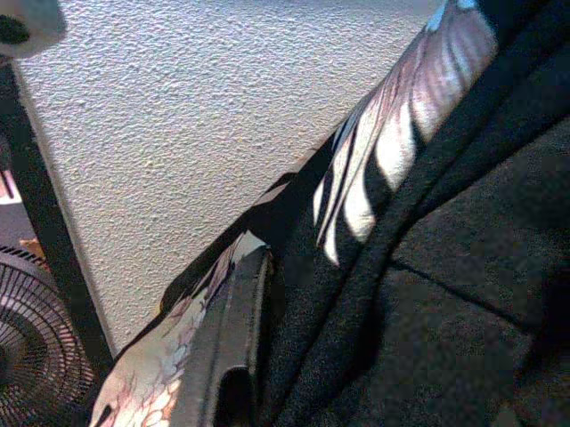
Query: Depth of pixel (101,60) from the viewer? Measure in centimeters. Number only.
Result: 25.0
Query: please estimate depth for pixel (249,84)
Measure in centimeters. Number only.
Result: 28.4
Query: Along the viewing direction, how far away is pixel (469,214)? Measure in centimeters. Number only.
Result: 6.8
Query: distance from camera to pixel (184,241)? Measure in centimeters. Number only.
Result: 32.2
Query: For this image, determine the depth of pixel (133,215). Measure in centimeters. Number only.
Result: 29.8
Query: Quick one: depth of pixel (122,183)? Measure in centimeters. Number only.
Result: 28.5
